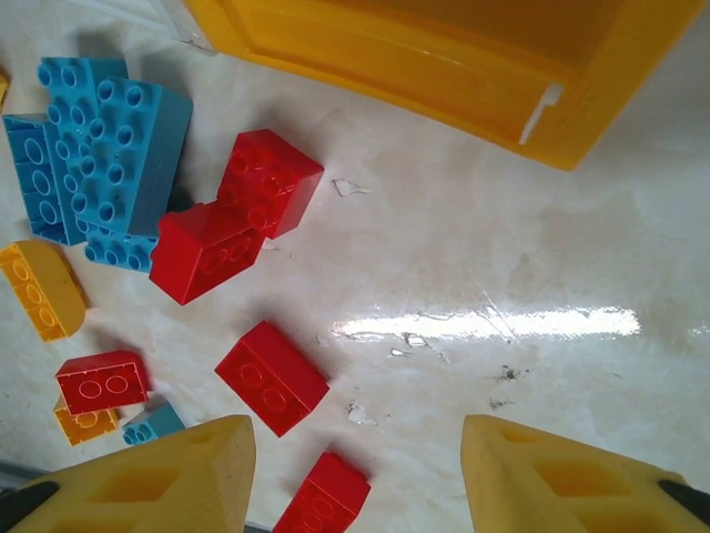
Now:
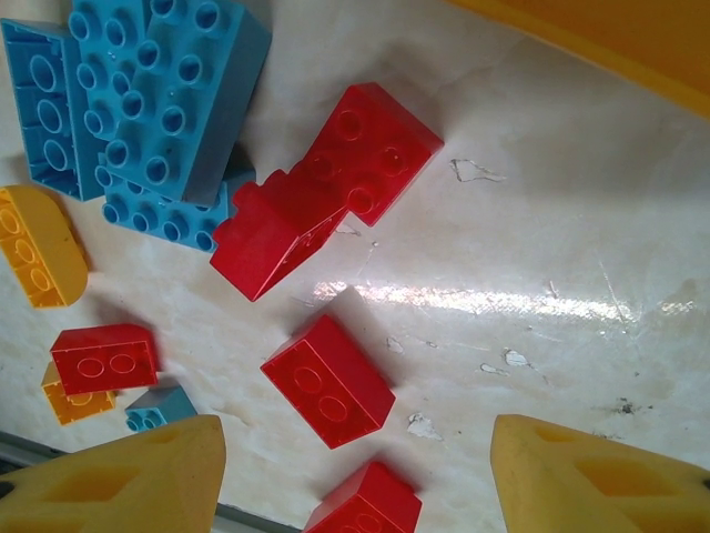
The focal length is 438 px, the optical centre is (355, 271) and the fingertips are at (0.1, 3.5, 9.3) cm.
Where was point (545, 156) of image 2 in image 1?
[395, 168]
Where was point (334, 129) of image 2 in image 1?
[231, 167]
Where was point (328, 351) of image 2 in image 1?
[264, 349]
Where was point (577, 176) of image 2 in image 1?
[421, 181]
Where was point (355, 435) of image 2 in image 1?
[294, 422]
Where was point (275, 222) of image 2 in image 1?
[185, 239]
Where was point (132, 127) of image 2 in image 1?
[90, 182]
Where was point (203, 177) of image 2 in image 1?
[146, 214]
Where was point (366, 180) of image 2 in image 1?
[259, 202]
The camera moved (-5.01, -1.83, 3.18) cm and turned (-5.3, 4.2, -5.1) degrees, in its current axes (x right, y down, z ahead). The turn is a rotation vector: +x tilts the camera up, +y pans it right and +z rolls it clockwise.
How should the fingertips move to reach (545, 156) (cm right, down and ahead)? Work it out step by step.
Match in image 1: (395, 168)
Lens distortion: small
Without the rotation = (395, 168) rotated by (5.3, -4.2, 5.1) degrees = (374, 127)
Disparity in x = 374 − 545 = -171 px
Pixels from centre = 374 − 355 = 19 px
Depth = (focal length × move right − pixels from centre × move ahead) / disparity = (438 × (-5.01) − 19 × 3.18) / (-171) = (-2194.38 − 60.42) / (-171) = -2254.8 / (-171) = 13.2 cm
Right of the camera = (x − centre x) × depth / focal length = (545 − 355) × 13.2 / 438 = 5.7 cm
Down from the camera = (y − centre y) × depth / focal length = (156 − 271) × 13.2 / 438 = -3.5 cm
Offset = (right, down, depth) − fingertips = (5.7, -3.5, 13.2) − (0.1, 3.5, 9.3) = (5.6, -7.0, 3.9) cm
Between the fingers? no
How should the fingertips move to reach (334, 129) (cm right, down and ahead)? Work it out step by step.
Match in image 1: (231, 167)
Lens distortion: small
Without the rotation = (231, 167) rotated by (5.3, -4.2, 5.1) degrees = (204, 107)
Disparity in x = 204 − 334 = -130 px
Pixels from centre = 204 − 355 = -151 px
Depth = (focal length × move right − pixels from centre × move ahead) / disparity = (438 × (-5.01) − (-151) × 3.18) / (-130) = (-2194.38 − (-480.18)) / (-130) = -1714.2 / (-130) = 13.2 cm
Right of the camera = (x − centre x) × depth / focal length = (334 − 355) × 13.2 / 438 = -0.6 cm
Down from the camera = (y − centre y) × depth / focal length = (129 − 271) × 13.2 / 438 = -4.3 cm
Offset = (right, down, depth) − fingertips = (-0.6, -4.3, 13.2) − (0.1, 3.5, 9.3) = (-0.7, -7.8, 3.9) cm
Between the fingers? no
